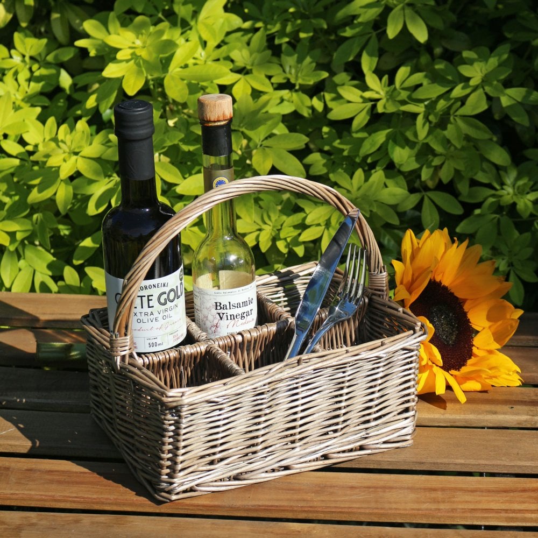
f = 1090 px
[request] Edge to edge, how wide is the black bottle cap seen at (134,119)? Reply in plain English.
[reply] The width of the black bottle cap seen at (134,119) is 1.4 inches.
[request] Quick check: the wooden cork stopper seen at (214,107) wider than 2.5 inches? Write 1 for yes and 0 for no.
[reply] 0
[request] What gripper opening do I need for the silver knife seen at (320,282)? Reply in plain English.
[reply] From the image, the width of the silver knife seen at (320,282) is estimated at 0.7 inches.
[request] Which one is less deep in the scene, the black bottle cap seen at (134,119) or the stainless steel fork seen at (345,294)? Reply in plain English.
[reply] Between the black bottle cap seen at (134,119) and the stainless steel fork seen at (345,294), the one closer to the camera is the black bottle cap.
[request] Set the gripper width for the stainless steel fork seen at (345,294): how wide is it? Reply in plain English.
[reply] To grasp the stainless steel fork seen at (345,294), the gripper must open about 0.9 inches.
[request] Tell me the distance between the camera and the wicker basket seen at (252,380). Reply in plain English.
[reply] The wicker basket seen at (252,380) is at a depth of 34.6 inches.
[request] Measure the width of the wicker basket seen at (252,380) from the image. Reply in plain English.
[reply] The width across the wicker basket seen at (252,380) works out to 11.4 inches.
